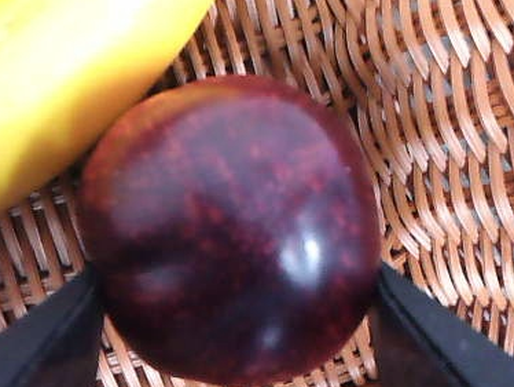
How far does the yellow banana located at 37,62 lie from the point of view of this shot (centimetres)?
11.4 cm
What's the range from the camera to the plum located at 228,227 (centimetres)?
10.0 cm
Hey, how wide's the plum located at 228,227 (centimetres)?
5.0 cm
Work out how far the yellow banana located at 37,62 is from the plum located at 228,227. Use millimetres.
47 mm
